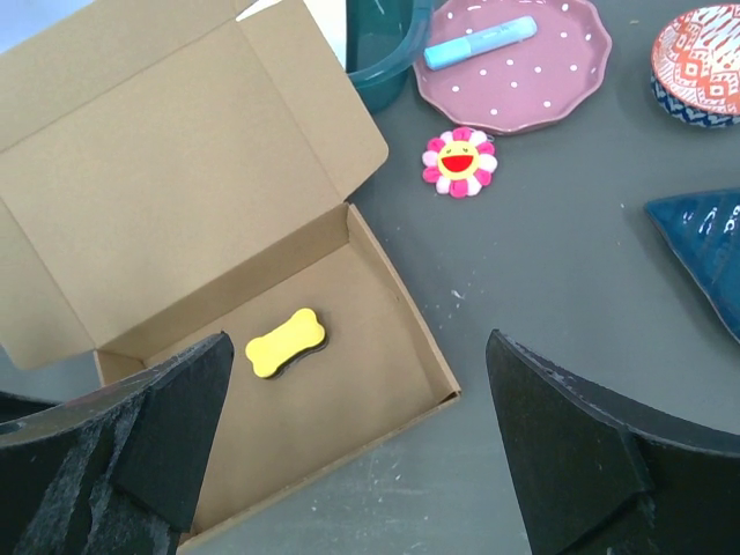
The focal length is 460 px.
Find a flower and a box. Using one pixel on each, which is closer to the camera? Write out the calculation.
Flower: at (458, 158), depth ~ 43.6 cm
Box: at (180, 167), depth ~ 38.3 cm
Comparison: 38.3 < 43.6
Closer to the camera: box
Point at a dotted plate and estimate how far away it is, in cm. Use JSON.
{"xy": [520, 87], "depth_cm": 46.0}
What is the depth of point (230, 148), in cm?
38.4
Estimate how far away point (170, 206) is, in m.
0.39
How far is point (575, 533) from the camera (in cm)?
8.8
